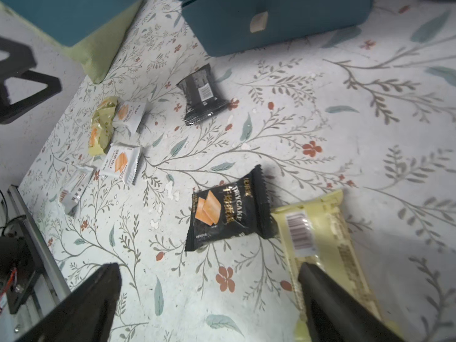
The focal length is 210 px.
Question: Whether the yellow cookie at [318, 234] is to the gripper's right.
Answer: Yes.

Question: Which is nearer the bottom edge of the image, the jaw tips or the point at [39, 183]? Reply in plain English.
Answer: The jaw tips are nearer the bottom of the image than the point at [39, 183].

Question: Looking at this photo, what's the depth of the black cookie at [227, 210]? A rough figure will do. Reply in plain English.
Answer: Depth: 7 inches.

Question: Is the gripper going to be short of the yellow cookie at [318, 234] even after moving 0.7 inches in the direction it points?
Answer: Yes.

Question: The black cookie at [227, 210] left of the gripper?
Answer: No.

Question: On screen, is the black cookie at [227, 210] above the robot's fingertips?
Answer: Yes.

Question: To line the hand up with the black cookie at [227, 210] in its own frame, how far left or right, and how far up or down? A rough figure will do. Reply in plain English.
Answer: Move the gripper 1 inch to the right and 1 inch down.

